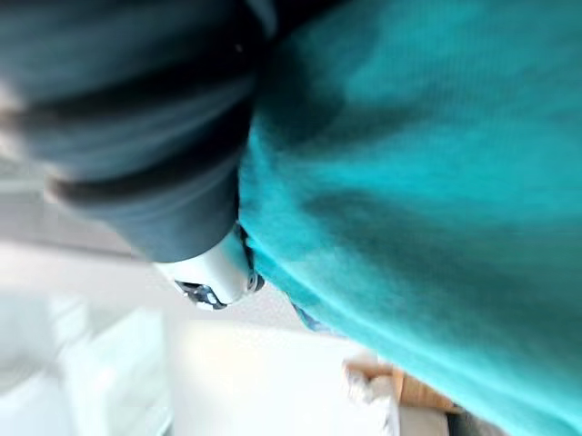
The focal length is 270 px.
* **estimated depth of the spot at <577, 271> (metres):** 0.089
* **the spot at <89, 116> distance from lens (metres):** 0.061
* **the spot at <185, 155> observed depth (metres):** 0.079
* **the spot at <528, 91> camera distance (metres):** 0.081
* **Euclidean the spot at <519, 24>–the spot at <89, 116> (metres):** 0.116
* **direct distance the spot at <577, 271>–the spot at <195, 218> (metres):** 0.130
